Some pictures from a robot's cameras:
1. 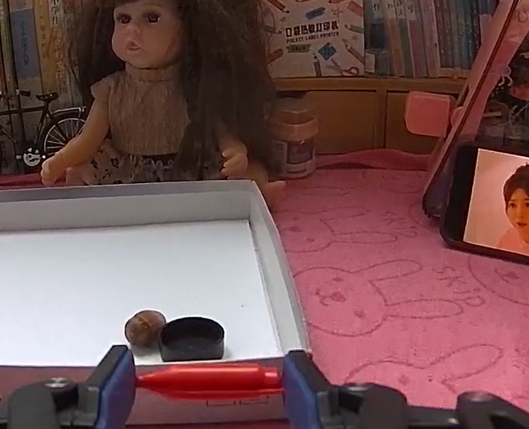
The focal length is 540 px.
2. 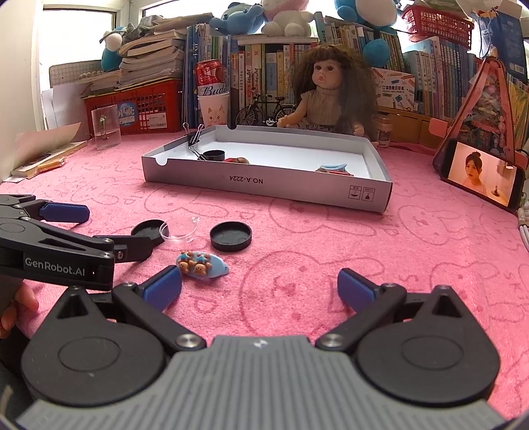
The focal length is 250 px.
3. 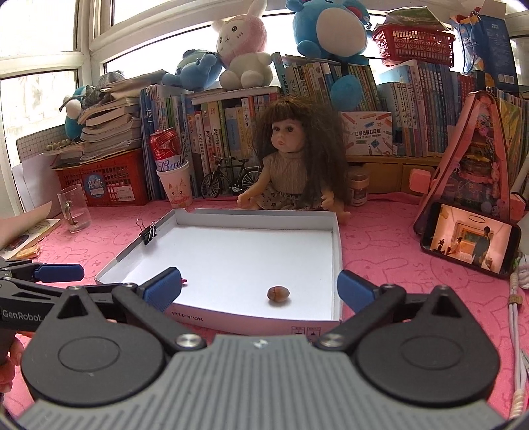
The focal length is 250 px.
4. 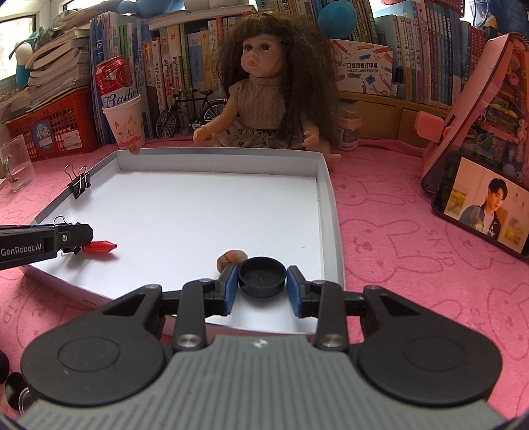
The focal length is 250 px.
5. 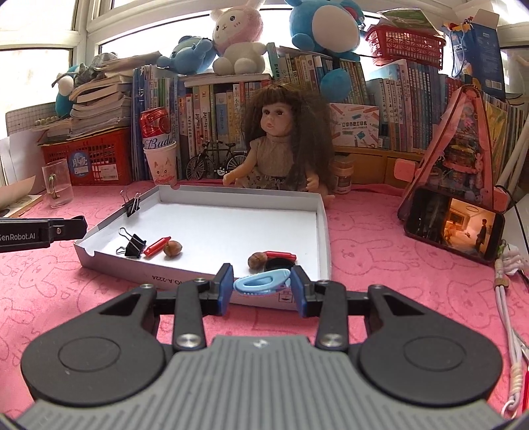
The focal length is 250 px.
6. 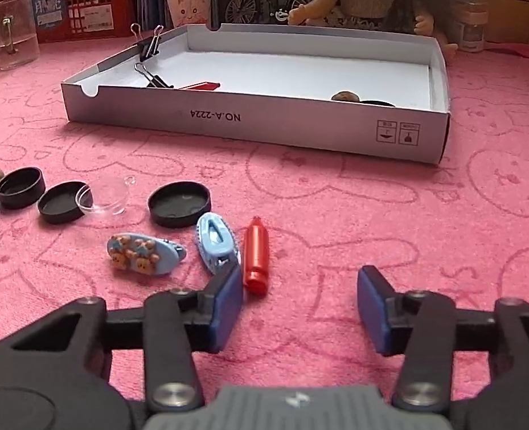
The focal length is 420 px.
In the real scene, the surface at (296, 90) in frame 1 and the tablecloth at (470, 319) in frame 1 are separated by 33.5 centimetres, point to point.
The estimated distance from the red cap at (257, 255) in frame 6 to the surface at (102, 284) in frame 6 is 7.3 centimetres.
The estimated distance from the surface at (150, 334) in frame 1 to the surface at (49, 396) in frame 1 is 18.7 centimetres.
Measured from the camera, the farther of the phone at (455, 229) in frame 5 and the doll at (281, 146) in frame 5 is the doll.
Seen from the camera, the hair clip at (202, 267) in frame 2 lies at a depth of 15.2 centimetres.
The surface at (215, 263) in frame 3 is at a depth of 34.8 centimetres.
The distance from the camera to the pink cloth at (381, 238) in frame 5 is 33.5 centimetres.
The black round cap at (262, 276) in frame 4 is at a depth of 15.8 centimetres.
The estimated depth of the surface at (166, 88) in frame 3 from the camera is 53.6 centimetres.
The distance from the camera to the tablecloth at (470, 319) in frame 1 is 30.8 centimetres.
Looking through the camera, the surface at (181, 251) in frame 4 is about 20.3 centimetres away.
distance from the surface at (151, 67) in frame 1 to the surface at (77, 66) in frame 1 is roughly 9.1 centimetres
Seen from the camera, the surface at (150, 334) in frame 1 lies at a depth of 27.2 centimetres.
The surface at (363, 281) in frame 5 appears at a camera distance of 25.0 centimetres.
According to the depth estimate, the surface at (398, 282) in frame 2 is 15.7 centimetres from the camera.
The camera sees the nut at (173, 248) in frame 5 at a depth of 28.4 centimetres.
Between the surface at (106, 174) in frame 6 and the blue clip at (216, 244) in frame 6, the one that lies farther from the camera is the surface at (106, 174) in frame 6.
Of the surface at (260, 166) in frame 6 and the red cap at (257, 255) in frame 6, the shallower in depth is the red cap at (257, 255) in frame 6.
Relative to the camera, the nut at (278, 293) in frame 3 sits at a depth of 26.3 centimetres.
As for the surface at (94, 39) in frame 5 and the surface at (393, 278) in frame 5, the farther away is the surface at (94, 39) in frame 5.
